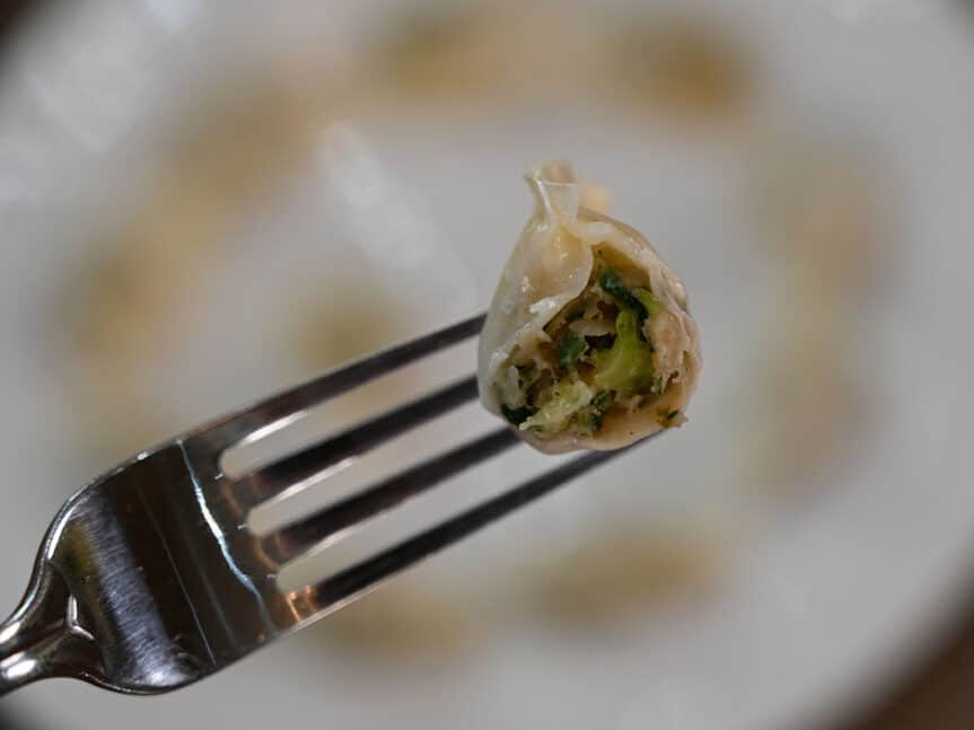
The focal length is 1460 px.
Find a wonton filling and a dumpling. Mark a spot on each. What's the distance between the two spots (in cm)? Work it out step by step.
Wonton filling: pixel (596, 359), depth ≈ 17.0 cm
Dumpling: pixel (586, 327), depth ≈ 17.1 cm
Gap in the image plane ≈ 0.4 cm
Depth gap = 17.1 - 17.0 = 0.1 cm
Straight-line distance = √(gap in the image plane² + depth gap²) = √(0.4² + 0.1²) = 0.4 cm
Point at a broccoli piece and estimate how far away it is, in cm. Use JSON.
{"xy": [624, 358], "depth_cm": 16.8}
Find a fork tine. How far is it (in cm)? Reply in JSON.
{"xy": [437, 538], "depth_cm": 18.5}
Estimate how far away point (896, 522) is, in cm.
23.7
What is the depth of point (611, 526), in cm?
24.4
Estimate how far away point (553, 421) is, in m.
0.169
